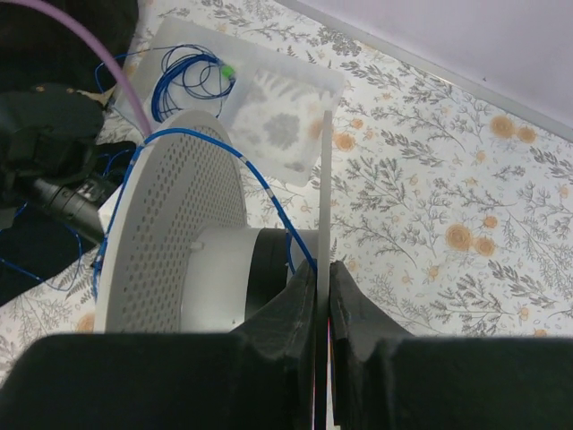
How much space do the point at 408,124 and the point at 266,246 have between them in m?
0.493

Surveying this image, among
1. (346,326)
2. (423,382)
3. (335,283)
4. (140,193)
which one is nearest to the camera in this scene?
(423,382)

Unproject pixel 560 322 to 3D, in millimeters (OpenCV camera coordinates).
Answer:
(388, 153, 505)

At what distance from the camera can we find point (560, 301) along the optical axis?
0.513m

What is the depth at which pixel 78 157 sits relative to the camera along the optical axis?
35.5cm

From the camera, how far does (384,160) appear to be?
0.586 meters

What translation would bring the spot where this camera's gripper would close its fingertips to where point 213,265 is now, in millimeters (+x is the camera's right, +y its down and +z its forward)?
(-47, 3, 30)

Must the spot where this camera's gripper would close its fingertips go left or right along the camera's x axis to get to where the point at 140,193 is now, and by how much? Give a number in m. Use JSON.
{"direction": "left", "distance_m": 0.063}

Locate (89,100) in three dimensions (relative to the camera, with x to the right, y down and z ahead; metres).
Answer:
(-0.168, -0.098, 0.351)

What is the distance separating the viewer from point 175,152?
16.1 centimetres

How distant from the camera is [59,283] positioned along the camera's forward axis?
564mm

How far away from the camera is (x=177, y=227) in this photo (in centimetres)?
16.6

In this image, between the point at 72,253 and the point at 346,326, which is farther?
the point at 72,253

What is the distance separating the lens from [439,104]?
608mm

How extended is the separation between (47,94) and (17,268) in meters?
0.322

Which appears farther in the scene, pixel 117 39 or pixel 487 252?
pixel 117 39

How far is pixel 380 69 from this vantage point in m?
0.630

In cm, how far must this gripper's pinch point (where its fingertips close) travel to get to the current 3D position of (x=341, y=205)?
42.9

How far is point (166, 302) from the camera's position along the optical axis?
15.9 centimetres

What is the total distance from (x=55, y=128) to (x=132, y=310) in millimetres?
251

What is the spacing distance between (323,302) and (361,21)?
0.657m

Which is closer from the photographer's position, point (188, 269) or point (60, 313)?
point (188, 269)

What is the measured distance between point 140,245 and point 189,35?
1.967ft

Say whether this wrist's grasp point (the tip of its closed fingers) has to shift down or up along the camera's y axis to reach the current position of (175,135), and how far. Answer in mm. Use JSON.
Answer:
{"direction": "up", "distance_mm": 52}

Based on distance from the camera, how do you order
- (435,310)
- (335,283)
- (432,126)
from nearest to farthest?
(335,283) < (435,310) < (432,126)

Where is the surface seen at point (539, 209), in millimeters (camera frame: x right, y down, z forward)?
(385, -9, 551)

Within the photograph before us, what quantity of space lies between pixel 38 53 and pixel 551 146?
72.9 centimetres
